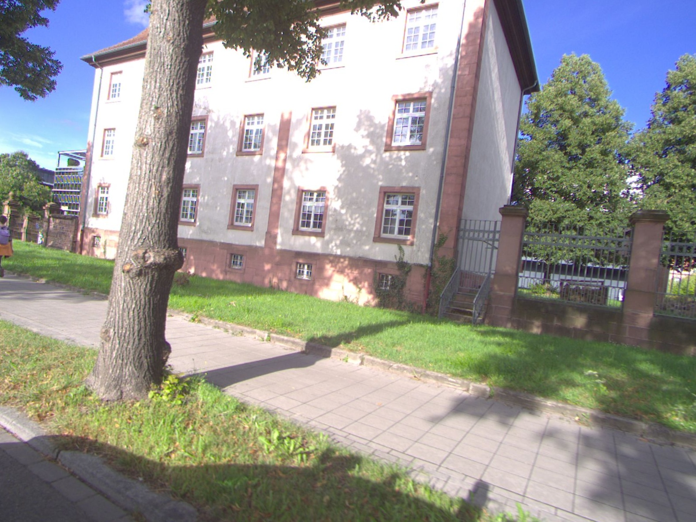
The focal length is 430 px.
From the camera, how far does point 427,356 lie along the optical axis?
6519mm

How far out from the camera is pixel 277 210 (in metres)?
18.4

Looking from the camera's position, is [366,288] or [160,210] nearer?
[160,210]

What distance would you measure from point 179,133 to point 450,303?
12.0 metres

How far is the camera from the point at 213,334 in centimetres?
710

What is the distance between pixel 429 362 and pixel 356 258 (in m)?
10.4

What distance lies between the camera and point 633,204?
89.2 feet

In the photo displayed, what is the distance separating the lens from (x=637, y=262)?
12.3 metres

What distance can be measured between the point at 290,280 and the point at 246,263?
8.33 ft

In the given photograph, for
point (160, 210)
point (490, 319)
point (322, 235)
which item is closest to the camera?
point (160, 210)

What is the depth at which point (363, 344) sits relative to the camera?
23.2 feet

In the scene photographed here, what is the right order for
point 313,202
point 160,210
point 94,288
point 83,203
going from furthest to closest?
point 83,203 → point 313,202 → point 94,288 → point 160,210

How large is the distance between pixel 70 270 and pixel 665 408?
1520cm

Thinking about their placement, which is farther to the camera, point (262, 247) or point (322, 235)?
point (262, 247)

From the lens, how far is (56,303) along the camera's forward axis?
8400 millimetres

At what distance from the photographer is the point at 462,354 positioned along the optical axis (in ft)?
23.9

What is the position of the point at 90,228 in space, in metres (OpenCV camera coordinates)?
(-15.61, -1.89, 25.21)

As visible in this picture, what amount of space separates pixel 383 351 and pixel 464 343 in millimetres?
2014

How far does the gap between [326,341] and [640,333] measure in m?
9.87

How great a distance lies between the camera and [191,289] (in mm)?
11969

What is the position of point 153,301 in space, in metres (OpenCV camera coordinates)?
(-1.66, 0.33, 3.55)

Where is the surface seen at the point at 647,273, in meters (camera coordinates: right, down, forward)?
(8.16, 0.35, 12.22)
